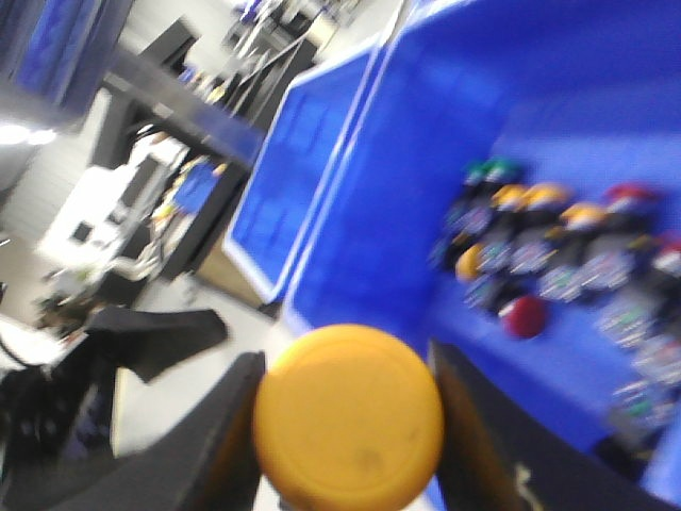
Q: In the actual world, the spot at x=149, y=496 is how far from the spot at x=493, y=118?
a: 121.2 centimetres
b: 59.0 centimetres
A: b
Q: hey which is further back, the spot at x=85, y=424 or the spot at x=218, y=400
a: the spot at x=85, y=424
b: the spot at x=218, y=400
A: a
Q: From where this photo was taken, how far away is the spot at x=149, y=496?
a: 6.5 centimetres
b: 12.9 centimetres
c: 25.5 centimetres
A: a
